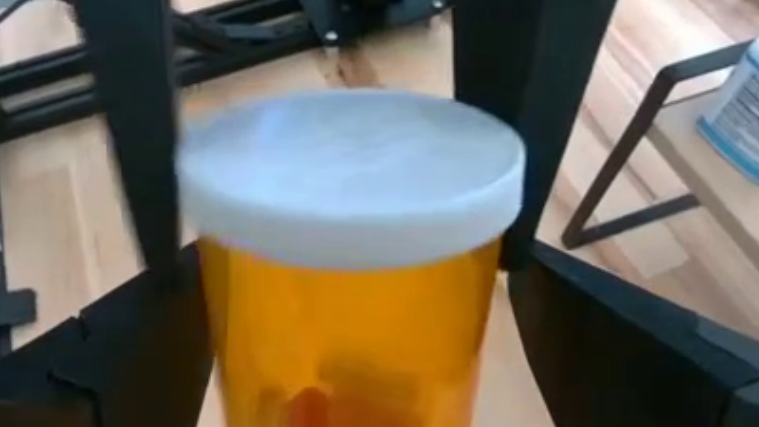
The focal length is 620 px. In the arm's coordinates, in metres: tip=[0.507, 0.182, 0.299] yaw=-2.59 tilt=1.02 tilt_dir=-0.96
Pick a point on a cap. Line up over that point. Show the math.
Cap: at (353, 181)
Where the gripper would land: (372, 260)
Offset right in the image ≈ -0.002 m
Offset up in the image ≈ -0.009 m (measured parallel to the ground, though from here the point appears above the landing spot)
Image right, in the arm's axes = (cos(yaw), sin(yaw)) = (cos(-2.59), sin(-2.59)) = (-0.852, -0.524)
Image up, in the arm's axes = (-sin(yaw), cos(yaw)) = (0.524, -0.852)
Move = offset right × image right + offset up × image up = -0.002 × (-0.852, -0.524) + (-0.009) × (0.524, -0.852) = (-0.003, 0.009) m
New position = tip + move = (0.507, 0.182) + (-0.003, 0.009) = (0.504, 0.191) m
Length of the move = √((-0.003)² + 0.009²) = 0.009 m
Lined up already (within 0.02 m)? 0.009 < 0.02, so yes
